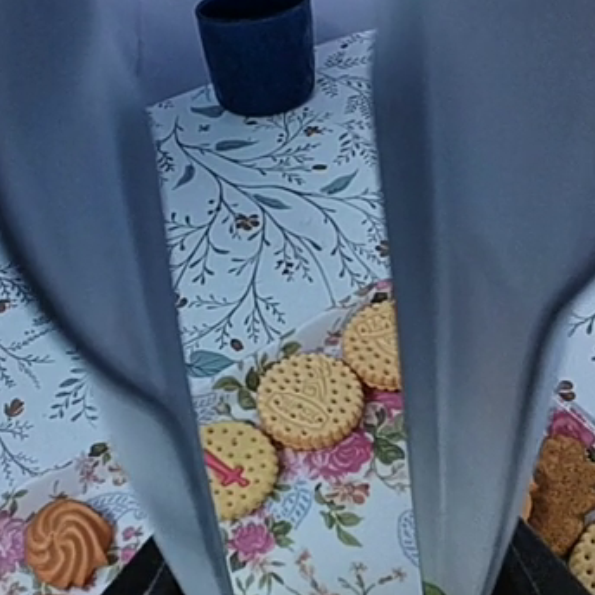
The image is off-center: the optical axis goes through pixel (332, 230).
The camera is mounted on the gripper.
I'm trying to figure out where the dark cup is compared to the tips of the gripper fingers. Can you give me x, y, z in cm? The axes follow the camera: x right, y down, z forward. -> (-5.6, -19.7, 30.4)
